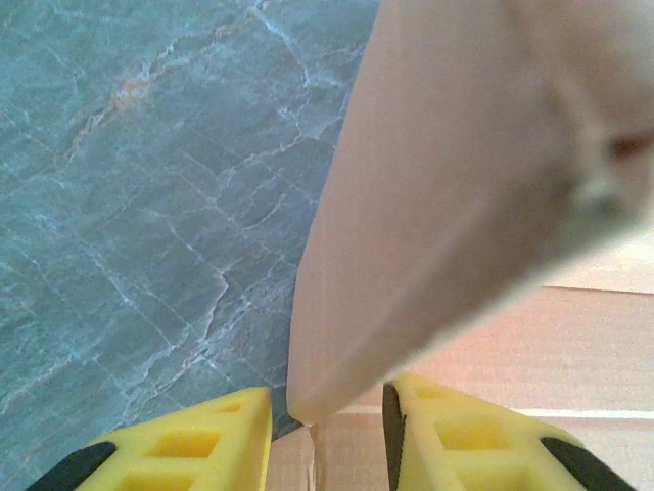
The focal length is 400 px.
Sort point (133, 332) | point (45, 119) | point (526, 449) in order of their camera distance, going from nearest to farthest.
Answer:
point (526, 449) → point (133, 332) → point (45, 119)

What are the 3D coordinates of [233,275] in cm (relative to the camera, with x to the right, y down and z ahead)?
(-2.5, 0.8, 11.5)

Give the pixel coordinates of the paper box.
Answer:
[429, 205]

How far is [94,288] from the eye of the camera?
10.6 centimetres

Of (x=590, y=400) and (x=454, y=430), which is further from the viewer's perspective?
(x=590, y=400)

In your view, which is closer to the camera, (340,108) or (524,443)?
(524,443)

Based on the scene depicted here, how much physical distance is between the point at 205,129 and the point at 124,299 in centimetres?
6.1

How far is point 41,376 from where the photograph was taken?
3.78 inches

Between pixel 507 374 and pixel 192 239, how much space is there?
100mm

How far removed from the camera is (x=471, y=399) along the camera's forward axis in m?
0.07

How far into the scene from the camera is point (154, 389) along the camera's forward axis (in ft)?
0.33

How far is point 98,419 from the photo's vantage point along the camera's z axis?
9.5 cm

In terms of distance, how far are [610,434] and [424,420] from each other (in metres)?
0.09

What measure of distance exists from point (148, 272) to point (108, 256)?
0.01 meters

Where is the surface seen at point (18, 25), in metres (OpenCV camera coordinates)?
(-0.104, -0.076, 0.137)

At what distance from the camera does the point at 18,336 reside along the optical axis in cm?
9.9

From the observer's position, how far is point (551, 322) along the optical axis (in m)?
0.12

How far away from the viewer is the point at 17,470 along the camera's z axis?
0.09m
